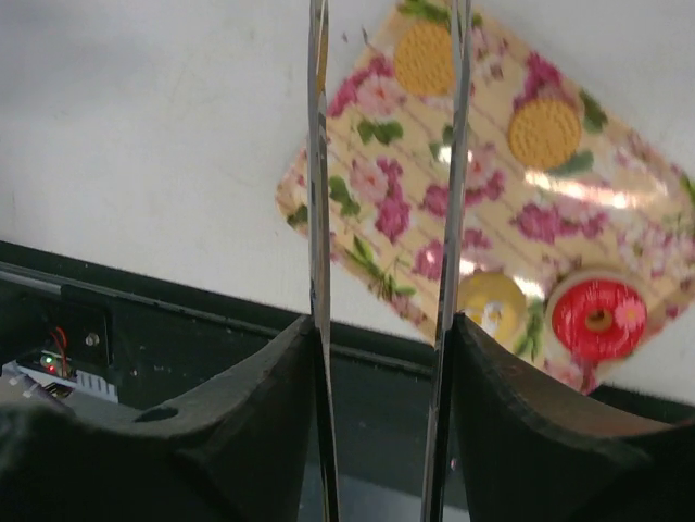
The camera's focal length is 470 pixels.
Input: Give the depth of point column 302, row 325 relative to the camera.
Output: 13 centimeters
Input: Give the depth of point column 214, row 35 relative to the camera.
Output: 39 centimeters
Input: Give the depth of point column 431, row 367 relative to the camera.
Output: 41 centimeters
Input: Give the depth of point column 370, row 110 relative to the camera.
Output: 36 centimeters
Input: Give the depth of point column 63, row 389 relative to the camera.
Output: 57 centimeters
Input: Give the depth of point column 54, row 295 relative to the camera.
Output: 53 centimeters
